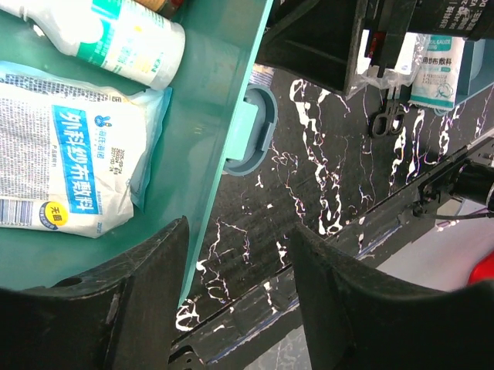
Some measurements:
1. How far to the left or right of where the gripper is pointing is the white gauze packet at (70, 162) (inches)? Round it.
left 4 inches
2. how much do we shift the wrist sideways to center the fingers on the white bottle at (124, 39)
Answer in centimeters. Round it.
left 6 centimeters
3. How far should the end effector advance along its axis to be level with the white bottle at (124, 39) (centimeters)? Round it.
roughly 9 centimeters
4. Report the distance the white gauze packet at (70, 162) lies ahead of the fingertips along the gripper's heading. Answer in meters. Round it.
roughly 0.04 meters
